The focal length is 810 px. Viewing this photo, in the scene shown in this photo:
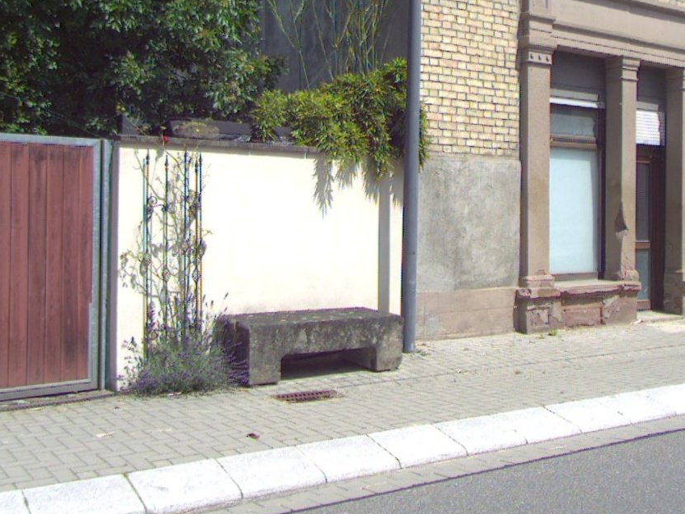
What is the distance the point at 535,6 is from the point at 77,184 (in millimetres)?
5468

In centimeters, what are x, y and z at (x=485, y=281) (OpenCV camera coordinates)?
(155, 25, 891)

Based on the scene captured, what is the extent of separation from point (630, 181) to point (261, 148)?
6333 mm

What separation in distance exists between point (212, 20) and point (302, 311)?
266 cm

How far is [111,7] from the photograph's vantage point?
23.7 ft

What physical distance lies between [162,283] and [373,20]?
142 inches

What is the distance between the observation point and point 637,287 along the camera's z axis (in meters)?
11.3

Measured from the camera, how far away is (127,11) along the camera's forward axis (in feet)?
23.7

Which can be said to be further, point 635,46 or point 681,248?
point 681,248

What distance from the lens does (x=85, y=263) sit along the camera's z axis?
629 centimetres

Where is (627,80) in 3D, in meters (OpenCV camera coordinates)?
(3.59, -2.14, 10.15)

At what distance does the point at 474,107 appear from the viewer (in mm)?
8679

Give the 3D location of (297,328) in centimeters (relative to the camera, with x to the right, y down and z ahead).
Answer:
(-36, 55, 658)

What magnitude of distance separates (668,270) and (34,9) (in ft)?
27.7

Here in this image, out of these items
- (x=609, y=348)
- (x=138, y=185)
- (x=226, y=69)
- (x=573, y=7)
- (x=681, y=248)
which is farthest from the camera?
(x=681, y=248)

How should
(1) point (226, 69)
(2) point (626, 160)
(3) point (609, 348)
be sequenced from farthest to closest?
(2) point (626, 160) > (3) point (609, 348) > (1) point (226, 69)

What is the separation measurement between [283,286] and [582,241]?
4742mm

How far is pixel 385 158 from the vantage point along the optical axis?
799cm

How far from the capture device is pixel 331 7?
8939mm

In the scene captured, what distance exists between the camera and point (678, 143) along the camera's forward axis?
35.4ft

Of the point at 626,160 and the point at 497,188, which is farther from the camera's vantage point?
the point at 626,160

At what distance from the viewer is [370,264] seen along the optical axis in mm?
7923

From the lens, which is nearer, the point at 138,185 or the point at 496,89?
the point at 138,185
